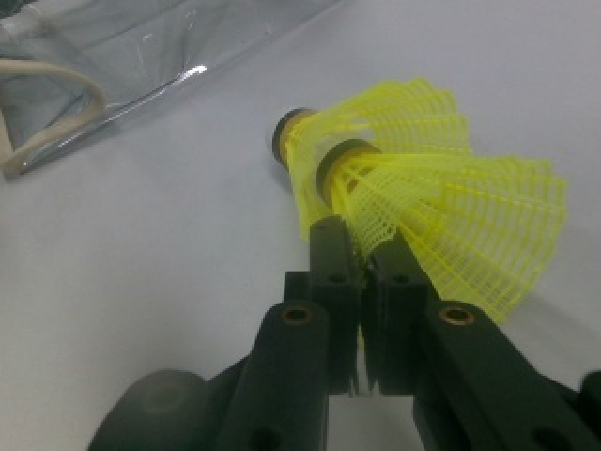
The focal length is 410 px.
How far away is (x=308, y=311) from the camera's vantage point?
0.071 metres

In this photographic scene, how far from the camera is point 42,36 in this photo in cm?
33.7

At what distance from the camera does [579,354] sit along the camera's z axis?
11.3 cm

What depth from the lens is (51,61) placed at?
11.85 inches

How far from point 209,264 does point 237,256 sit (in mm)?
12

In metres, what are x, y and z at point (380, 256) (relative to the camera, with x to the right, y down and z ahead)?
(0.017, 0.006, 0.085)

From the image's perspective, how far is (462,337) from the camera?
6.4cm

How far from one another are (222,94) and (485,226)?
0.162 m

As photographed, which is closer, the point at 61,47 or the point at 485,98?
the point at 485,98

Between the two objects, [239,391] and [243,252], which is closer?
[239,391]

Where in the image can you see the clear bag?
[134,47]

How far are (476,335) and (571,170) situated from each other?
11.8 centimetres

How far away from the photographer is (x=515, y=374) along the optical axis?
0.179 ft

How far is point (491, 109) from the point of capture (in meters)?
0.175

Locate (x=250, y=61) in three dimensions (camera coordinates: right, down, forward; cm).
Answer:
(-2.9, -9.8, 24.3)

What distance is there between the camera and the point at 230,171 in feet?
0.634

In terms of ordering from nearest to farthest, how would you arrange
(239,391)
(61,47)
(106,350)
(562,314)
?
1. (239,391)
2. (562,314)
3. (106,350)
4. (61,47)

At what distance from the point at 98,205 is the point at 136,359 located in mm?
88
